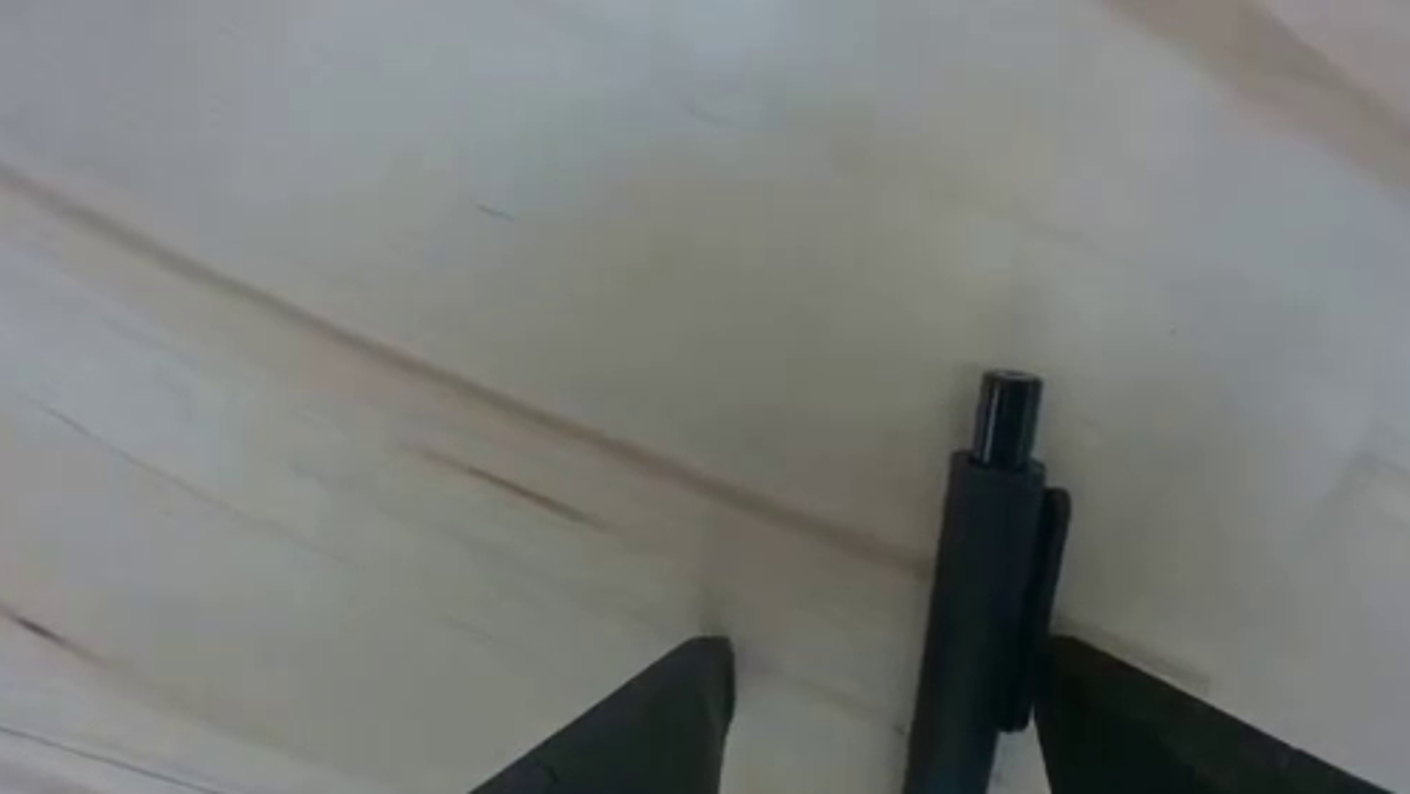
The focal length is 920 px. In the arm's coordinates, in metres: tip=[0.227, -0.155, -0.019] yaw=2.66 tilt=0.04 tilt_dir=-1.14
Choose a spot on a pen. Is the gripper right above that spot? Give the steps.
Pen: at (959, 738)
Where the gripper would land: (876, 667)
Error right in the picture ≈ 0.008 m
Error up in the picture ≈ -0.003 m
Picture right, in the arm's axes = (cos(yaw), sin(yaw)) = (cos(2.66), sin(2.66)) = (-0.886, 0.463)
Picture up, in the arm's axes = (-sin(yaw), cos(yaw)) = (-0.463, -0.886)
Move = error right × picture right + error up × picture up = 0.008 × (-0.886, 0.463) + (-0.003) × (-0.463, -0.886) = (-0.006, 0.006) m
Goal = tip + move = (0.227, -0.155) + (-0.006, 0.006) = (0.221, -0.149) m
Distance to move = √((-0.006)² + 0.006²) = 0.008 m
Lined up (within 0.02 m)? 0.008 < 0.02, so yes
